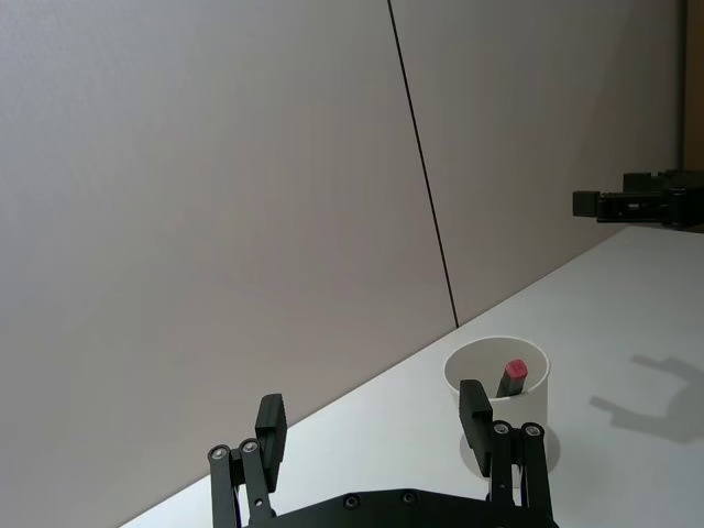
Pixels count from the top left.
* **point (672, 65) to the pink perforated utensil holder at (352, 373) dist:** not in this picture
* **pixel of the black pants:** no black pants visible
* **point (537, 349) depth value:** 0.35 meters
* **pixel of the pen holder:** (484, 354)
